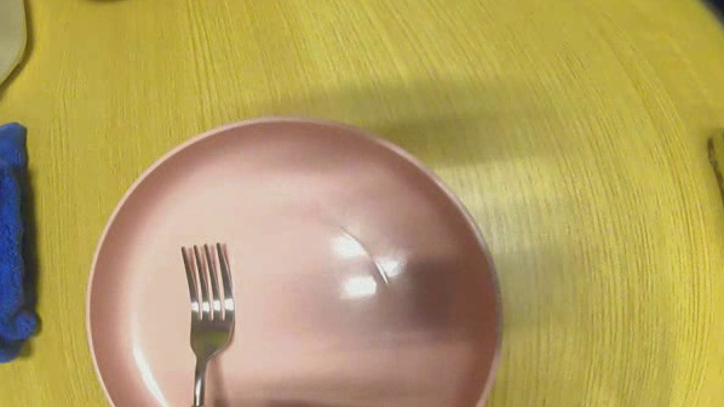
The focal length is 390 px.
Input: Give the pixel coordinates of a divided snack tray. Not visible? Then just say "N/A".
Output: N/A
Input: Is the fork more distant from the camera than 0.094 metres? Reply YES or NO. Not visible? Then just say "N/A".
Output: YES.
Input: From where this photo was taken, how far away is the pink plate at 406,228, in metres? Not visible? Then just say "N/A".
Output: Around 0.176 metres.
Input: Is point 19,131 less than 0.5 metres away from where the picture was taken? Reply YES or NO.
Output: YES.
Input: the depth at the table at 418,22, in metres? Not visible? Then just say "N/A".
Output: Around 0.211 metres.
